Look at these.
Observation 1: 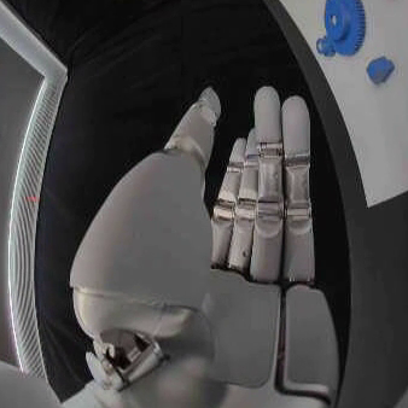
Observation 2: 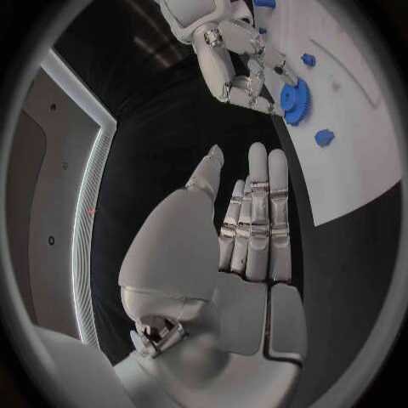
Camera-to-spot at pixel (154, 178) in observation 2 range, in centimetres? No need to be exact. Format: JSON {"value_cm": 81}
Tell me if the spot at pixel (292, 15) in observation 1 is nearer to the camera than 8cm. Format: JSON {"value": false}
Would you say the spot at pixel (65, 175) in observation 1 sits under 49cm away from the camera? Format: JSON {"value": false}
